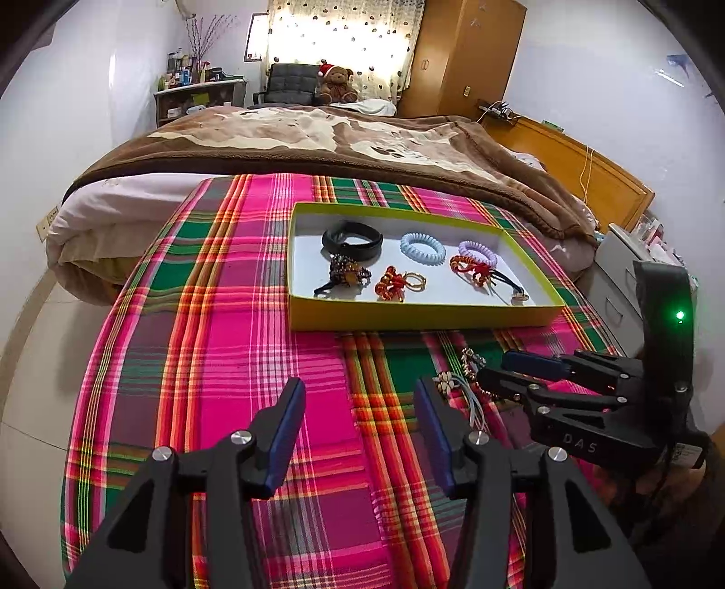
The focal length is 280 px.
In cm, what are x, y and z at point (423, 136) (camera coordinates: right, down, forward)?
(37.0, -98.7, 131.4)

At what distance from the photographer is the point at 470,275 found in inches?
11.53

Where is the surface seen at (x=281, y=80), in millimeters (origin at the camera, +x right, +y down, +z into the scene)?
(-657, -1975, 1702)

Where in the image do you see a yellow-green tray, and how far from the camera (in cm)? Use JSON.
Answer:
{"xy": [408, 317], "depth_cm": 20.5}

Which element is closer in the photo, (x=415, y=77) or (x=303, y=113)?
(x=303, y=113)

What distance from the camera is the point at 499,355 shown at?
22.1cm

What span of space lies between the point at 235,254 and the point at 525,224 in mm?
738

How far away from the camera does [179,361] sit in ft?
0.527

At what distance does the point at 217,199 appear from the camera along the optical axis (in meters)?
0.318

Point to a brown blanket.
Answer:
[317,141]

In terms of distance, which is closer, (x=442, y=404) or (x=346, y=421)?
(x=442, y=404)

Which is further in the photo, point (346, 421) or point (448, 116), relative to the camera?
point (448, 116)

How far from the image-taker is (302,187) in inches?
14.76

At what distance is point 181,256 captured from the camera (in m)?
0.231

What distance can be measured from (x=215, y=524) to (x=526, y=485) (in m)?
0.085

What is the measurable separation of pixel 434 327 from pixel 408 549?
16.7 centimetres

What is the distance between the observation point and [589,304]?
1.073ft

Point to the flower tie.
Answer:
(453, 385)

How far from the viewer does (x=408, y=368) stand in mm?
197

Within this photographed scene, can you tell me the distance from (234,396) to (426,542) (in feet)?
0.472
